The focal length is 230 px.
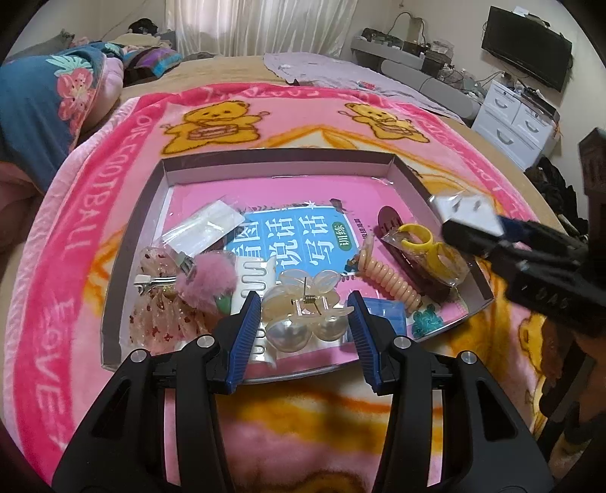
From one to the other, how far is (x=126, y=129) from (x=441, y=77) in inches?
90.44

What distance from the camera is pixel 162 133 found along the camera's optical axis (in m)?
0.333

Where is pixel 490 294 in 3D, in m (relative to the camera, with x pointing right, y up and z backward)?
(0.168, -0.047, -0.154)

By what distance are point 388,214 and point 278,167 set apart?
0.453 ft

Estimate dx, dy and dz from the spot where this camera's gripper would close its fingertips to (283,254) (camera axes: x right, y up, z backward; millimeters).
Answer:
(-15, 24, -69)

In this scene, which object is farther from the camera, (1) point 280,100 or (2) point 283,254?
(1) point 280,100

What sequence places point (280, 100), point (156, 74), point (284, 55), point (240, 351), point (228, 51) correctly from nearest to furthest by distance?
point (240, 351), point (280, 100), point (156, 74), point (284, 55), point (228, 51)

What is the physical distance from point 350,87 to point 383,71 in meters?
1.797

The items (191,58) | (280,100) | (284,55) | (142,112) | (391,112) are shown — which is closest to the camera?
(142,112)

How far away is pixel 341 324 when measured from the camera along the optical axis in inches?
4.34

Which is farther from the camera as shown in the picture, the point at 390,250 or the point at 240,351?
the point at 390,250

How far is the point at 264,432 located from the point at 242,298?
3.57 inches

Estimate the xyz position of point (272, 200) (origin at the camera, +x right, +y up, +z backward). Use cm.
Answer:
(-3.2, 4.4, -24.6)

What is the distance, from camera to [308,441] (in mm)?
109

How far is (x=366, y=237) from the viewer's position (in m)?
0.206

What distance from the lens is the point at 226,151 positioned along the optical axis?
0.798 ft

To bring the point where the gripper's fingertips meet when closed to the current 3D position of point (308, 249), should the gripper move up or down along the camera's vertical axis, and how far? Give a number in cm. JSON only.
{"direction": "up", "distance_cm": 2.8}

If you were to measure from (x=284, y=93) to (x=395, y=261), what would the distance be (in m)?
0.503

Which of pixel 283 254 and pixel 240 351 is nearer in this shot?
pixel 240 351

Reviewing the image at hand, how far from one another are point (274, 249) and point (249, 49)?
2.594m

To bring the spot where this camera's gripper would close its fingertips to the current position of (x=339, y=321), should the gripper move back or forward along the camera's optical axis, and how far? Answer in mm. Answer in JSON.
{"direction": "back", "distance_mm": 21}

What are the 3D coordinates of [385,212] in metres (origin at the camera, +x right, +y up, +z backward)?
(0.083, 0.029, -0.222)

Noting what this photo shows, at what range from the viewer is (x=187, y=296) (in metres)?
0.120

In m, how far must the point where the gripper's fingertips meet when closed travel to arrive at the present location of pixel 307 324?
0.025

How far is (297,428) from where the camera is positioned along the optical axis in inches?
4.51

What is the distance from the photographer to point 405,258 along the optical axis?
20.4 centimetres

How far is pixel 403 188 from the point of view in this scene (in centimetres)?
27.9
